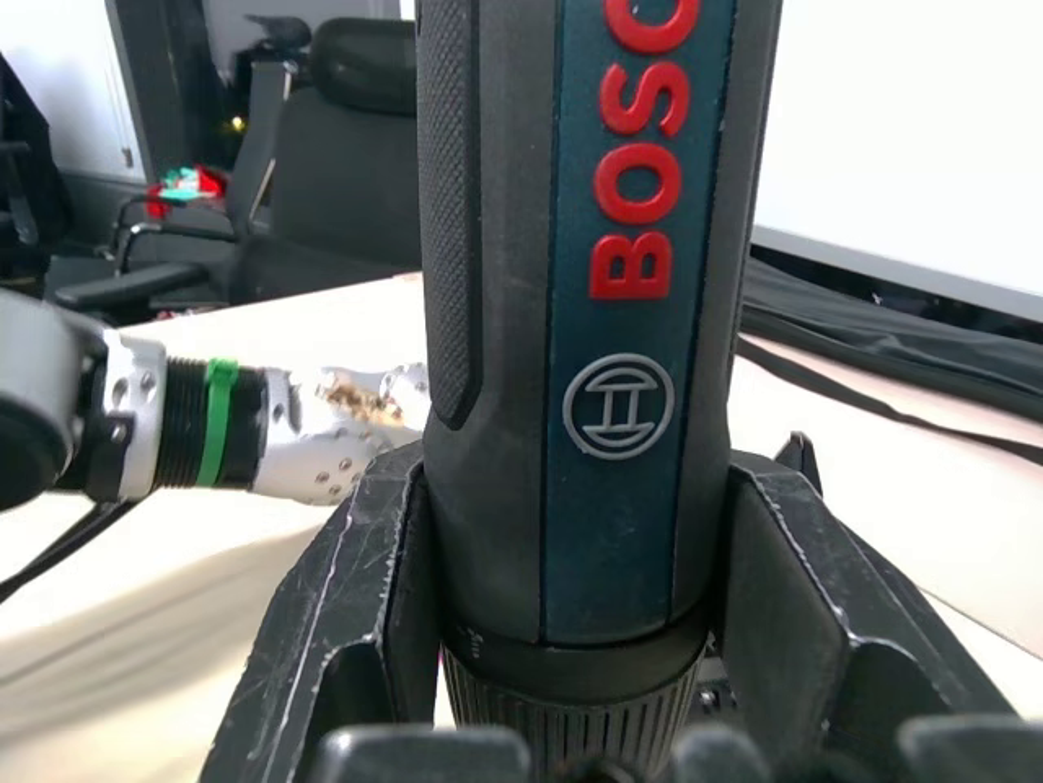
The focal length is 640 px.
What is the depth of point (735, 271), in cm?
6.4
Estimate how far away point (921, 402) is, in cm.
48.9
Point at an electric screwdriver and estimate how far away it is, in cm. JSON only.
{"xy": [592, 129], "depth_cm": 5.7}
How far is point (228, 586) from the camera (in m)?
0.315
